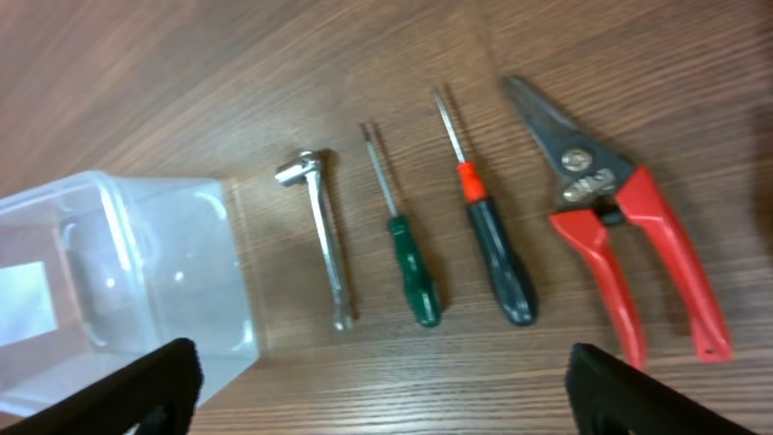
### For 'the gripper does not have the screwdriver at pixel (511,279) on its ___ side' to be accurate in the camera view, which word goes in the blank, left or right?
left

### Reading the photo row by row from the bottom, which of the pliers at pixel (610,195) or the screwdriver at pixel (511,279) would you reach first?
the screwdriver

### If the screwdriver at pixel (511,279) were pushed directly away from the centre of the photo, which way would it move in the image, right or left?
right

